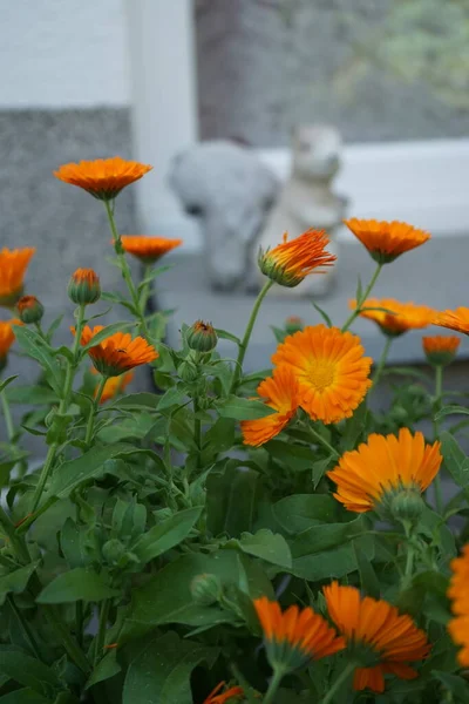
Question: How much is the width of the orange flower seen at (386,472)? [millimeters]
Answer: approx. 59 millimeters

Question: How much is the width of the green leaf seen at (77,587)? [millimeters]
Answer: approx. 16 millimeters

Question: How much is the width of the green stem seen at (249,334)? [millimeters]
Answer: approx. 4 millimeters

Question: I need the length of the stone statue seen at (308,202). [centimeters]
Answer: approx. 21.5 centimeters

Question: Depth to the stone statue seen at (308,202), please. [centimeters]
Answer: approx. 159.2 centimeters

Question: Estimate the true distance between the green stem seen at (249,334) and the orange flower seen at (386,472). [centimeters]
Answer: approx. 14.1 centimeters

